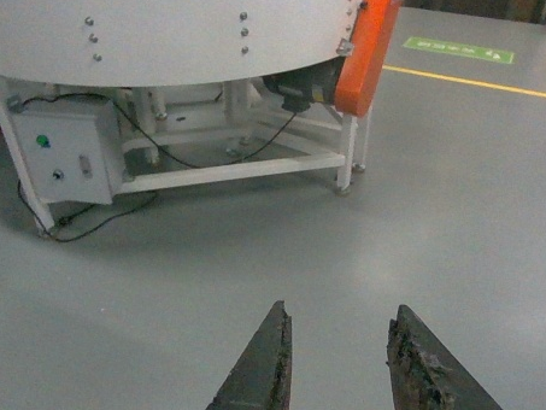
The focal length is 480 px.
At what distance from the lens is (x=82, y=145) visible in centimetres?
150.6

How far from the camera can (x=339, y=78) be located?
5.105 ft

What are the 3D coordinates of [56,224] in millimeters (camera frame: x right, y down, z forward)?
(-797, 74, 1808)

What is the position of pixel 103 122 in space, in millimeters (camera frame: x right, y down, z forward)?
(-523, -254, 1511)

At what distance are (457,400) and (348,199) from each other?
187.8 centimetres

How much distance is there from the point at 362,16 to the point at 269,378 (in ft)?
5.190

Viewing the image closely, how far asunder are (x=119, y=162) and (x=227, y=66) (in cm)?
55.6

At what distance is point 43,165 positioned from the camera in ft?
5.115

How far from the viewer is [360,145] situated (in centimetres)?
205.7

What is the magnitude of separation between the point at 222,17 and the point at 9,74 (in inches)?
24.49

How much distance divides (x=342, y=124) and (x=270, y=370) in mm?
1780

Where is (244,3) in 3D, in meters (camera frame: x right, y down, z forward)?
(-0.075, -0.526, 1.262)

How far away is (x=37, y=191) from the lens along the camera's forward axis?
63.82 inches

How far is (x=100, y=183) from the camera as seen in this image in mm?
1581

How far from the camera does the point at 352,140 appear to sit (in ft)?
6.029

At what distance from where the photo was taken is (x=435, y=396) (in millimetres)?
70

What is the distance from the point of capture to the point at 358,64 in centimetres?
152.3
